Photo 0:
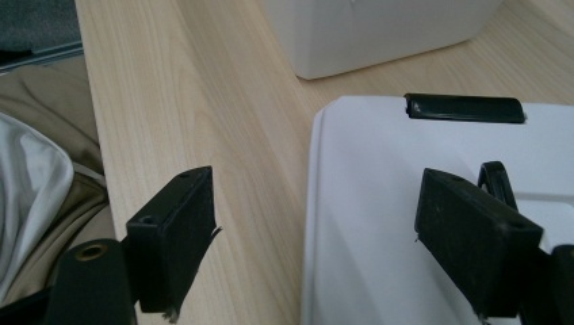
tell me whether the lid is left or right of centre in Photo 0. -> Right
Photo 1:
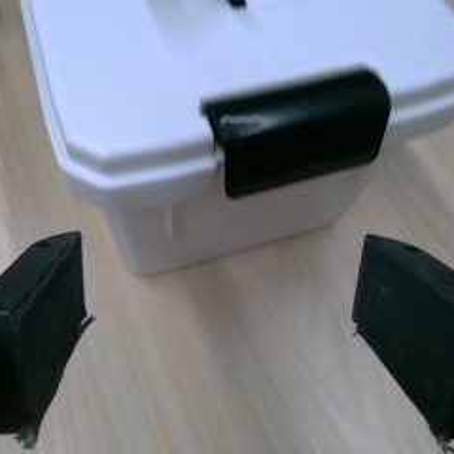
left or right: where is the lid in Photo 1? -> Left
